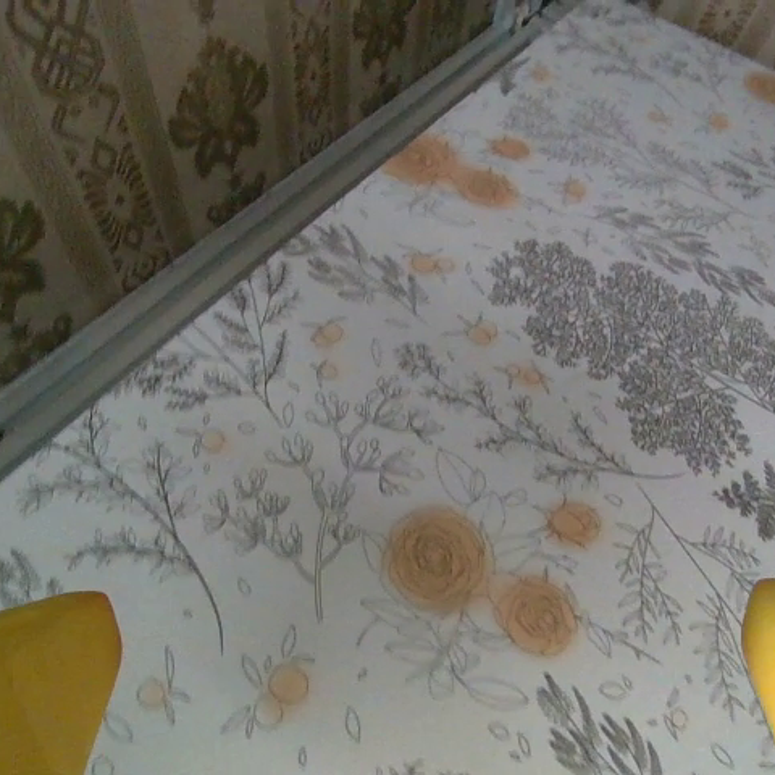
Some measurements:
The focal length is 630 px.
**What is the depth gap between the gripper fingertips and the sheet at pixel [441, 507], along the approach direction only, in centimeters? Round it.**
Roughly 13 centimeters ahead of the tips.

